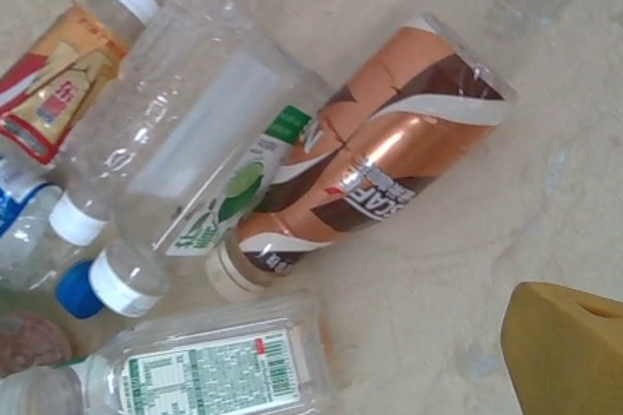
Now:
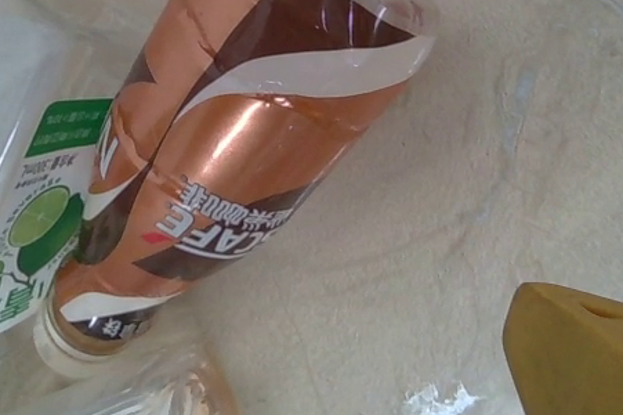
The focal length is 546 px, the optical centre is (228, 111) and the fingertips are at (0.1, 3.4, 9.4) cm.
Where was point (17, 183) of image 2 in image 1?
[251, 148]
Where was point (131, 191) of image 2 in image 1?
[325, 161]
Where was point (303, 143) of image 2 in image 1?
[436, 148]
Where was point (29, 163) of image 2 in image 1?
[262, 138]
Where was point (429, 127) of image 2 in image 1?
[498, 173]
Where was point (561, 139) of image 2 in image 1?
[581, 190]
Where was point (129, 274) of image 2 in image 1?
[304, 219]
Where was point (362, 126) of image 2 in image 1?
[467, 147]
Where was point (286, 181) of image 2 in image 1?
[421, 170]
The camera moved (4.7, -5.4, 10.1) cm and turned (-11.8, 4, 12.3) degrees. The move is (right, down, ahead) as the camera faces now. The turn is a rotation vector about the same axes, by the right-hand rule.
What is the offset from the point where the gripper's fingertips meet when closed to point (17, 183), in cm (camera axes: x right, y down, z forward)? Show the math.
Same point in image 1: (251, 148)
Lens distortion: small
Corrected for the turn = (251, 148) rotated by (11.8, -4, -12.3) degrees = (208, 34)
Parallax in x = 208 - 17 = 191 px
Pixels from centre = 208 - 228 = -20 px
Depth = (focal length * move right - pixels from centre * move ahead) / parallax = (546 * 4.7 - (-20) * 10.1) / 191 = (2566.2 - (-202)) / 191 = 2768.2 / 191 = 14.5 cm
Right of the camera = (x - centre x) * depth / focal length = (17 - 228) * 14.5 / 546 = -5.6 cm
Down from the camera = (y - centre y) * depth / focal length = (183 - 111) * 14.5 / 546 = 1.9 cm
From the fingertips = (right, down, depth) - fingertips = (-5.6, 1.9, 14.5) - (0.1, 3.4, 9.4) = (-5.7, -1.5, 5.1) cm
Between the fingers? no
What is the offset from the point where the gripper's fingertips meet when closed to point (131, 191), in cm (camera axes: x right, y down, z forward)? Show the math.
Same point in image 1: (325, 161)
Lens distortion: small
Corrected for the turn = (325, 161) rotated by (11.8, -4, -12.3) degrees = (283, 31)
Parallax in y = 31 - 191 = -160 px
Pixels from centre = 31 - 111 = -80 px
Depth = (focal length * move down - pixels from centre * move ahead) / parallax = (546 * (-5.4) - (-80) * 10.1) / (-160) = (-2948.4 - (-808)) / (-160) = -2140.4 / (-160) = 13.4 cm
Right of the camera = (x - centre x) * depth / focal length = (131 - 228) * 13.4 / 546 = -2.4 cm
Down from the camera = (y - centre y) * depth / focal length = (191 - 111) * 13.4 / 546 = 2.0 cm
From the fingertips = (right, down, depth) - fingertips = (-2.4, 2.0, 13.4) - (0.1, 3.4, 9.4) = (-2.5, -1.4, 4.0) cm
Between the fingers? no
